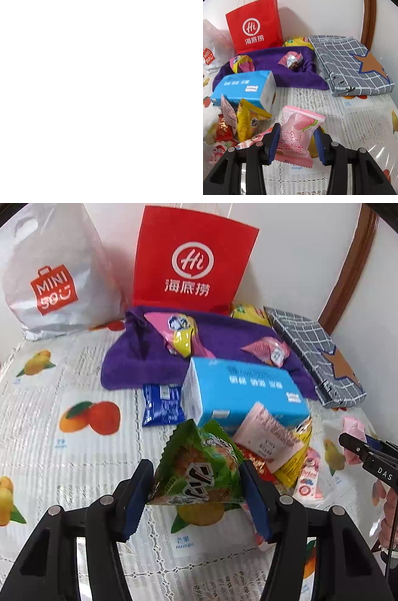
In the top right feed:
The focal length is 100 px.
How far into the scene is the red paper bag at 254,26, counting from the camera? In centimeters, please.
Looks like 27.7 cm.
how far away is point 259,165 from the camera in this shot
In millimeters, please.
50 mm or so.
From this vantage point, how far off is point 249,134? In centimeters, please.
Close to 14.0 cm.
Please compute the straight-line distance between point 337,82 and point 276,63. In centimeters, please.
Roughly 22.9 cm in a straight line.
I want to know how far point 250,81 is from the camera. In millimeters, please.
Depth: 175 mm.
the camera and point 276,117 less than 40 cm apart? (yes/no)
Yes
